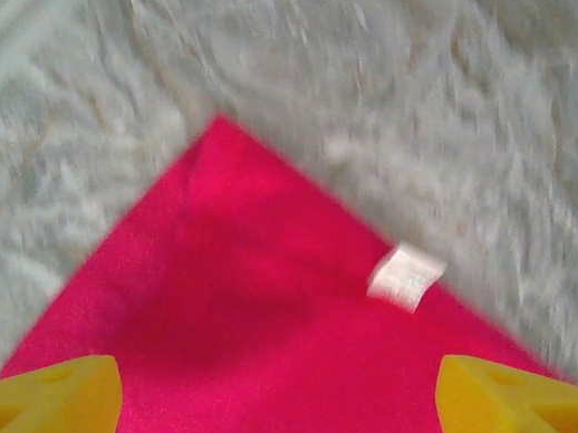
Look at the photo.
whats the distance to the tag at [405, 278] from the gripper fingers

0.147 meters

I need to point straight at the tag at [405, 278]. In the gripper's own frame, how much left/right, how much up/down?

right by 0.065 meters, then down by 0.053 meters

